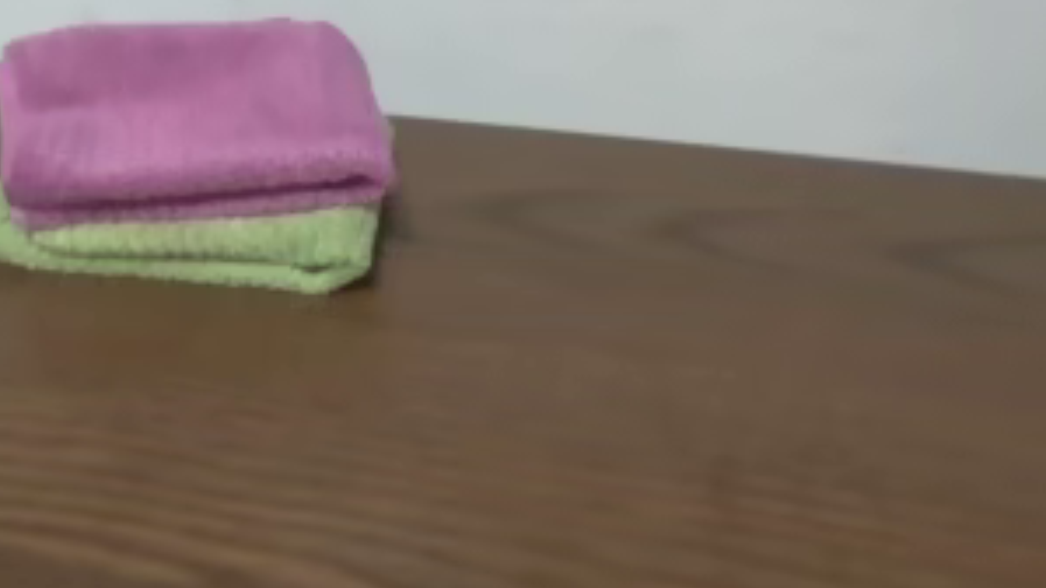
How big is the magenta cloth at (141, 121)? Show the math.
Actual span: about 15.1 cm
Endpoints: (0, 131), (374, 107)
Apparent span = sqrt((374 - 0)^2 + (131 - 107)^2) = 375 px
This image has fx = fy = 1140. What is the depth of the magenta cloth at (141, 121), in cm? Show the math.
Distance = focal length * actual span / apparent span = 1140 * 15.1 / 375 = 45.9 cm
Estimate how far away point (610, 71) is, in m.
0.64
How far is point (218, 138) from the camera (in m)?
0.46
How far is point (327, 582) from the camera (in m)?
0.33
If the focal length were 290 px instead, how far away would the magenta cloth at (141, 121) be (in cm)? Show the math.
Distance = focal length * actual span / apparent span = 290 * 15.1 / 375 = 11.7 cm
